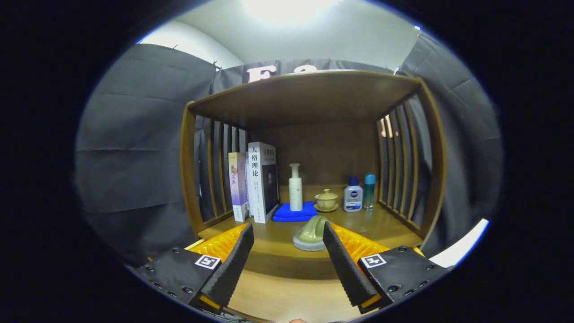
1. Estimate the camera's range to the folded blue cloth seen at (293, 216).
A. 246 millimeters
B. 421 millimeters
B
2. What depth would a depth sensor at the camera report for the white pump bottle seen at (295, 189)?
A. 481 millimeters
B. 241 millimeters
A
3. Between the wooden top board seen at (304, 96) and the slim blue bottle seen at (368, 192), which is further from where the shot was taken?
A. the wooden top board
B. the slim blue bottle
B
